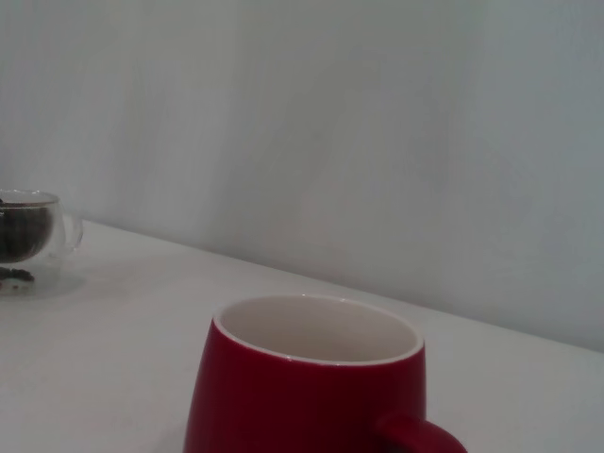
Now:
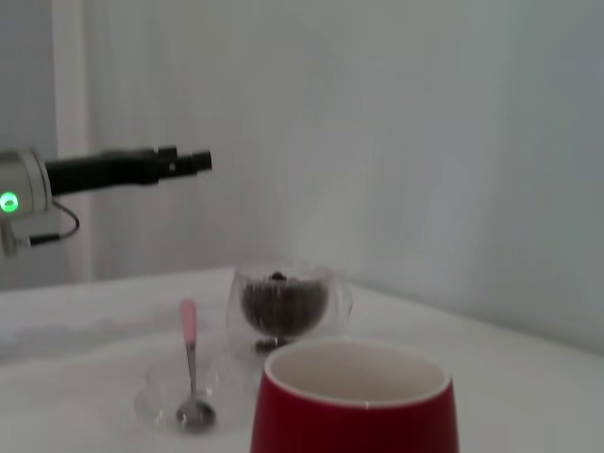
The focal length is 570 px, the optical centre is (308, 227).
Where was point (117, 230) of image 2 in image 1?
out of view
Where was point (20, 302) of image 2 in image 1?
out of view
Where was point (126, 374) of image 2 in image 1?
out of view
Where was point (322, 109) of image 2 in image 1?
[60, 34]
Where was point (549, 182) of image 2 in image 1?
[272, 128]
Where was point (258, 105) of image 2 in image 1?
out of view
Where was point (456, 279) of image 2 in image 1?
[192, 215]
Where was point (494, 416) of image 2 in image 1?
[206, 324]
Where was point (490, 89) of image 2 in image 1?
[225, 36]
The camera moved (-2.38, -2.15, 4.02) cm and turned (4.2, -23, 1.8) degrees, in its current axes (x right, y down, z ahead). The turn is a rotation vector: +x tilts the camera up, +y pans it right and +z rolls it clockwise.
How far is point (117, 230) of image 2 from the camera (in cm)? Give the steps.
In image 1: out of view, so can't triangulate
Depth by eye: about 127.3 cm
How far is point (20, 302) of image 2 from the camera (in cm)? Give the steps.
In image 1: out of view, so can't triangulate
Depth by eye: about 65.6 cm
